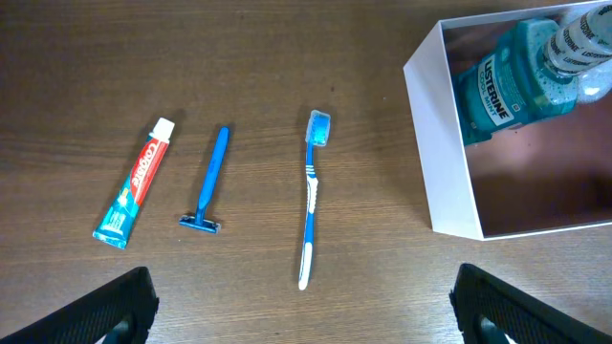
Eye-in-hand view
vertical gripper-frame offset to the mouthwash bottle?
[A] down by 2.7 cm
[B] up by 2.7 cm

[B] up by 2.7 cm

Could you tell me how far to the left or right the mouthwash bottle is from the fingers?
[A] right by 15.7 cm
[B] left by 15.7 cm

[A] right by 15.7 cm

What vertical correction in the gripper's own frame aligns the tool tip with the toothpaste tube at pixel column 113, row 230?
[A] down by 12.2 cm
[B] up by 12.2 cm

[A] down by 12.2 cm

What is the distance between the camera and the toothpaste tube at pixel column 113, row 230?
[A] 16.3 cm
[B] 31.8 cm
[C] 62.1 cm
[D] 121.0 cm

[B] 31.8 cm

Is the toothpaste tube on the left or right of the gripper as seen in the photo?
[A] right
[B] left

[B] left

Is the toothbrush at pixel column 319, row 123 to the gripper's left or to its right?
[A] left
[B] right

[B] right

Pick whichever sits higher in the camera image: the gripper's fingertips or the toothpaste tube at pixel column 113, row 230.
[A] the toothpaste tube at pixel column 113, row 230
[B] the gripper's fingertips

[A] the toothpaste tube at pixel column 113, row 230

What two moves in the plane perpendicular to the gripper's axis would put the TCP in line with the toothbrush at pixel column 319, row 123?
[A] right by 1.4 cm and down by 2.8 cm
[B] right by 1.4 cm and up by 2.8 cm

[A] right by 1.4 cm and down by 2.8 cm

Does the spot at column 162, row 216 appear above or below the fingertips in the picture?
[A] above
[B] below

[A] above

